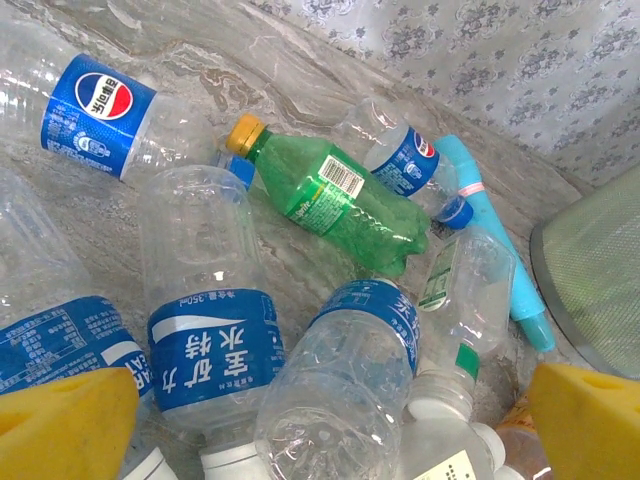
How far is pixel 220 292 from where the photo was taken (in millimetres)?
182

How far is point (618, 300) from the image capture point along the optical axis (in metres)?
0.38

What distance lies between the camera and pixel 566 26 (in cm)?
47.5

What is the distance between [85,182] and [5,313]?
0.12 meters

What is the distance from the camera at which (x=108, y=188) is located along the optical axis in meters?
0.24

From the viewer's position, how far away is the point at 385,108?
32.8 centimetres

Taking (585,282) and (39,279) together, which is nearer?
(39,279)

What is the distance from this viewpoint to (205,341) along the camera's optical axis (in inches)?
6.70

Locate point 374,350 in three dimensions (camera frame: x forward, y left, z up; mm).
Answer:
(189, -24, -53)

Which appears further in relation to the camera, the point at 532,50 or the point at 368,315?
the point at 532,50

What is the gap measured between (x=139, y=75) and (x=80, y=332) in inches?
8.69

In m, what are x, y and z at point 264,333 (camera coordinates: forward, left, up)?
(0.186, 0.029, -0.044)

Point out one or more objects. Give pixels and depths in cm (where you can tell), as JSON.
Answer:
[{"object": "yellow cap", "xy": [246, 135], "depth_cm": 26.3}, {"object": "teal pen-like tube", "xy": [518, 273]}]

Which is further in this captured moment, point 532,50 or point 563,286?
point 532,50

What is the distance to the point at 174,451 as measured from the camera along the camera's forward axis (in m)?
0.20

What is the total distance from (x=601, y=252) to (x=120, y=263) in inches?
16.96

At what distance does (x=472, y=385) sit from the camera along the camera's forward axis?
0.850ft

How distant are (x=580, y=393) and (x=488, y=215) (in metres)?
0.34
